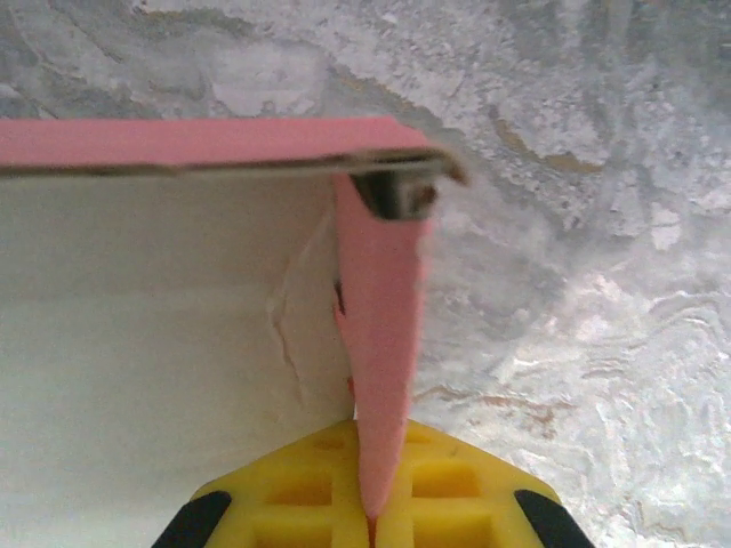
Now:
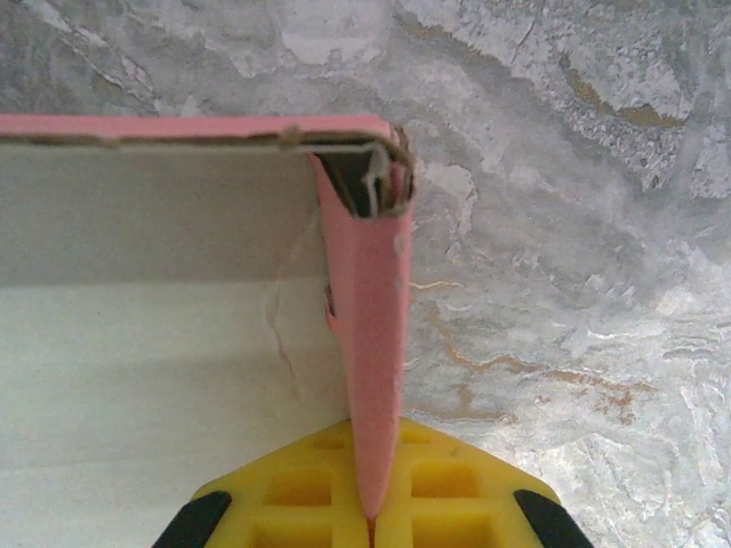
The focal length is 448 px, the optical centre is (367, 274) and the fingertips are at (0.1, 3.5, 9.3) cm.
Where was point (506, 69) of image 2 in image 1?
[438, 120]
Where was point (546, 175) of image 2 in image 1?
[476, 219]
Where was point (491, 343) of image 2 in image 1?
[425, 375]
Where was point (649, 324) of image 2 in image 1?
[569, 350]
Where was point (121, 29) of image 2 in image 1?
[37, 79]
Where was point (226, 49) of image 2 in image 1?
[154, 101]
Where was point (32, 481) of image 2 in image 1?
out of view
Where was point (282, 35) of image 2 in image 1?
[213, 88]
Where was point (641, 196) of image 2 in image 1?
[563, 236]
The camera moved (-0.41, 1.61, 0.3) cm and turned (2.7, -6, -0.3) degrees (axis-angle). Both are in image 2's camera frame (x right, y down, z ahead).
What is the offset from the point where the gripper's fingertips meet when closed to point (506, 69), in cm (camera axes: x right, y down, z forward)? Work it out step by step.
Match in image 1: (438, 120)
Lens distortion: small
Without the rotation = (438, 120) rotated by (-2.7, 6, 0.3) degrees = (486, 141)
Shift in y = 141 - 69 = 72 px
Pixels from centre = 141 - 274 = -133 px
Depth = (focal length * move down - pixels from centre * move ahead) / shift = (448 * 1.61 - (-133) * 0.3) / 72 = (721.28 - (-39.9)) / 72 = 761.18 / 72 = 10.6 cm
Right of the camera = (x - centre x) * depth / focal length = (506 - 367) * 10.6 / 448 = 3.3 cm
Down from the camera = (y - centre y) * depth / focal length = (69 - 274) * 10.6 / 448 = -4.9 cm
Offset = (right, down, depth) - fingertips = (3.3, -4.9, 10.6) - (0.1, 3.5, 9.3) = (3.2, -8.4, 1.3) cm
Would the fingertips close on that exact spot? no
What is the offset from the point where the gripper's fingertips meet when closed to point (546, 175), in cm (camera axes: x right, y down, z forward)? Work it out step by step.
Match in image 1: (476, 219)
Lens distortion: small
Without the rotation = (476, 219) rotated by (-2.7, 6, 0.3) degrees = (527, 240)
Shift in y = 240 - 175 = 65 px
Pixels from centre = 240 - 274 = -34 px
Depth = (focal length * move down - pixels from centre * move ahead) / shift = (448 * 1.61 - (-34) * 0.3) / 65 = (721.28 - (-10.2)) / 65 = 731.48 / 65 = 11.3 cm
Right of the camera = (x - centre x) * depth / focal length = (546 - 367) * 11.3 / 448 = 4.5 cm
Down from the camera = (y - centre y) * depth / focal length = (175 - 274) * 11.3 / 448 = -2.5 cm
Offset = (right, down, depth) - fingertips = (4.5, -2.5, 11.3) - (0.1, 3.5, 9.3) = (4.4, -6.0, 2.0) cm
Would the fingertips close on that exact spot? no
